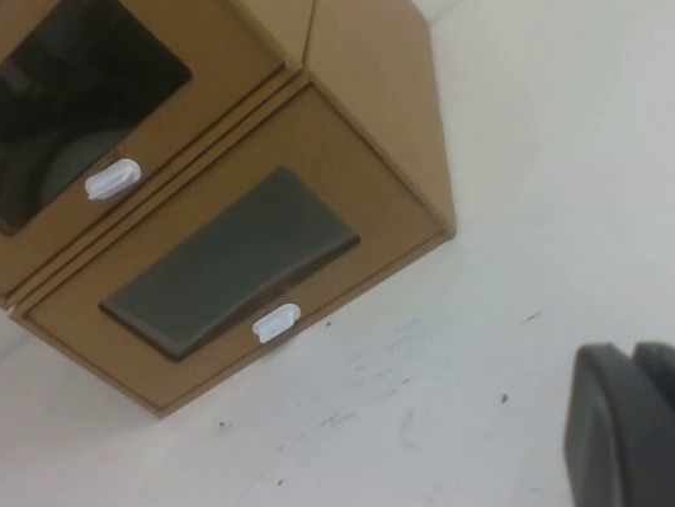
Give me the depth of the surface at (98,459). 65.0 centimeters
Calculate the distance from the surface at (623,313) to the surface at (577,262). 4.9 centimeters
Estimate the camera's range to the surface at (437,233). 48.8 centimeters
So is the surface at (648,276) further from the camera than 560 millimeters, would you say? No
